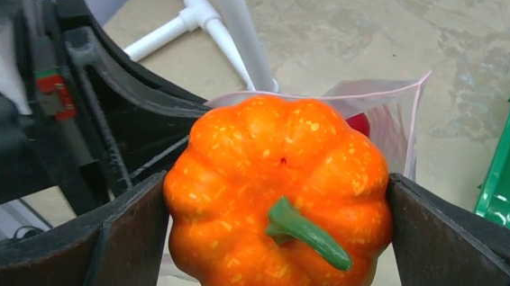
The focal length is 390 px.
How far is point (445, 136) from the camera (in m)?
0.491
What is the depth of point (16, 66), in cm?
13.8
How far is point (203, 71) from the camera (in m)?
0.577
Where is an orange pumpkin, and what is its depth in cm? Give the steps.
Position in the image: (276, 181)
Endpoints: (172, 217), (385, 200)
Size in pixels = sqrt((385 - 172)^2 + (217 - 200)^2) = 214 px
Physical size ≈ 7.1 cm
Distance = focal length * physical size / size in pixels = 390 * 7.1 / 214 = 12.9 cm
